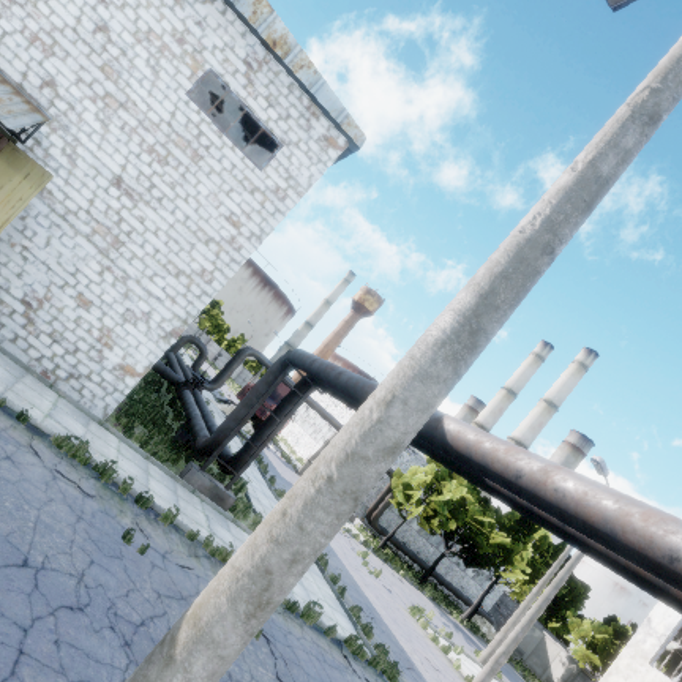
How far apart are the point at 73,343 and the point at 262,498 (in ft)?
38.5

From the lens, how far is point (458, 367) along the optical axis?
3.39m

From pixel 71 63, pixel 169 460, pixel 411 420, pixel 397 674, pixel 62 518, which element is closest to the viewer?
pixel 411 420

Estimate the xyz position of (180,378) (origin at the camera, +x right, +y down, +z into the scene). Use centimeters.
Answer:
(-831, 192, 2515)

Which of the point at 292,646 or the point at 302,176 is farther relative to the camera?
the point at 302,176

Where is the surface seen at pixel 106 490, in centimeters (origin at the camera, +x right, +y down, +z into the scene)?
(-491, 312, 999)

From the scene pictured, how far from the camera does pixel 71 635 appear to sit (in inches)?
226

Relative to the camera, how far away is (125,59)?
12856 millimetres

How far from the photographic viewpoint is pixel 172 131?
1352 centimetres

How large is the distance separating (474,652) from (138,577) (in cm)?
2799

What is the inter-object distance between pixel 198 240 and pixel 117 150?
3151 millimetres

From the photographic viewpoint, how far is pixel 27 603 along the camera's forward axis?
5576 millimetres

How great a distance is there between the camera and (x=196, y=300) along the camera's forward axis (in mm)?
14309

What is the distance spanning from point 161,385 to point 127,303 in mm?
13324

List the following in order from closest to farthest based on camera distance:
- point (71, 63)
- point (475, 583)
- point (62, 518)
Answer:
point (62, 518) < point (71, 63) < point (475, 583)

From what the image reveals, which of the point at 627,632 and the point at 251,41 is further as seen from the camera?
the point at 627,632

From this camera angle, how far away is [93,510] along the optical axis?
28.9 ft

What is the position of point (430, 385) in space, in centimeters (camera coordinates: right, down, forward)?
(55, 29, 333)

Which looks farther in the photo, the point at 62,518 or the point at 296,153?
the point at 296,153

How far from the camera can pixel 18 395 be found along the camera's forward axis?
1059 centimetres

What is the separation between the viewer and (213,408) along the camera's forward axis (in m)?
37.0

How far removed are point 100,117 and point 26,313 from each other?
18.3ft

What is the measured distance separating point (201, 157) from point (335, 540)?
20824mm
